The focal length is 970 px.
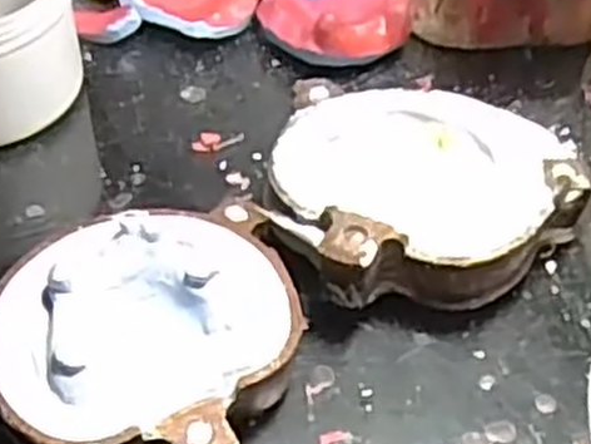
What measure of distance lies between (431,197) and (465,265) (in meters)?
0.03

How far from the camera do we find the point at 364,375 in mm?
328

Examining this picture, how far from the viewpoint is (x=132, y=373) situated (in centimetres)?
29.6

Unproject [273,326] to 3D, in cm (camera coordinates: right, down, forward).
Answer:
(-0.7, 3.3, 30.6)

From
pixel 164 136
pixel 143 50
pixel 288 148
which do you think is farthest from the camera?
pixel 143 50

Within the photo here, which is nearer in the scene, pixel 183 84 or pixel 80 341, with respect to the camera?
pixel 80 341

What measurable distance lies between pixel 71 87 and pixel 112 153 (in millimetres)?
40

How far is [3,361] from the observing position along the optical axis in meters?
0.29

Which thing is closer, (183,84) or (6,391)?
(6,391)

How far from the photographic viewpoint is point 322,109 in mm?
377

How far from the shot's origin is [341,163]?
1.174 ft

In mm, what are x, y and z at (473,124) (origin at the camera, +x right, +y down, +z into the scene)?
(69, -38, 377)

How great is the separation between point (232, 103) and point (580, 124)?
0.15 metres

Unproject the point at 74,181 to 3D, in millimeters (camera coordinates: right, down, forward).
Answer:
(-89, -16, 389)

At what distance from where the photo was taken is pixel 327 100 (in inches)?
15.05

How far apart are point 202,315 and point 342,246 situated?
0.168ft

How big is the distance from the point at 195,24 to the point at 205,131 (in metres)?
0.06

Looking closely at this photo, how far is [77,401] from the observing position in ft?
0.94

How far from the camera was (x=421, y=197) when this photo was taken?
34.2 centimetres

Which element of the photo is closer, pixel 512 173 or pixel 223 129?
pixel 512 173

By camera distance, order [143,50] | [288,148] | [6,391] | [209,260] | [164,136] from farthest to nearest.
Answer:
[143,50]
[164,136]
[288,148]
[209,260]
[6,391]

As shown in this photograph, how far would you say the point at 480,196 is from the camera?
1.127 ft

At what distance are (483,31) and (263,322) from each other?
0.695 ft
